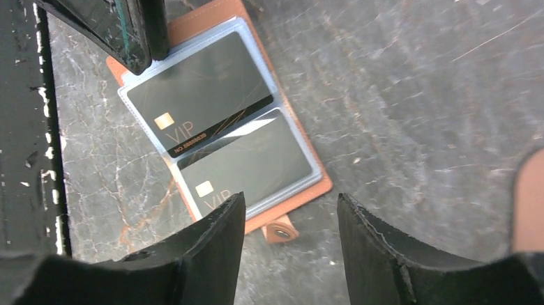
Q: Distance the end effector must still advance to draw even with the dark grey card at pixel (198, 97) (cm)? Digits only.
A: 8.6
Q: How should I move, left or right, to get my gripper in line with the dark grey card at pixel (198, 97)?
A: left
